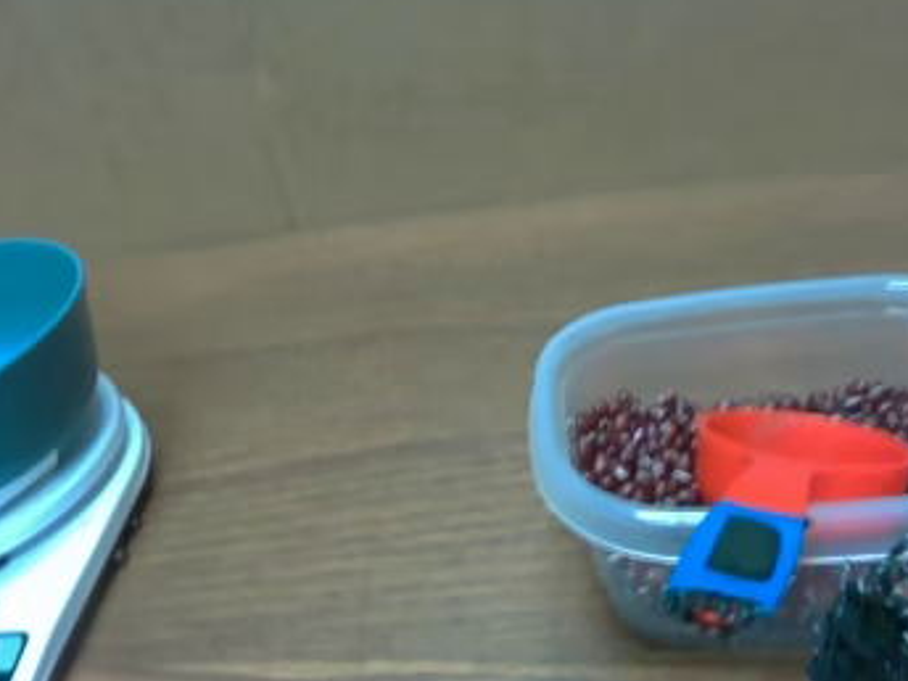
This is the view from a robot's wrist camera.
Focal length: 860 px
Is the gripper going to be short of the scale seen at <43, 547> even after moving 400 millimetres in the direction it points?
no
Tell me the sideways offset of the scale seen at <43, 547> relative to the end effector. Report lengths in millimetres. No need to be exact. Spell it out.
left by one hundred forty-seven millimetres
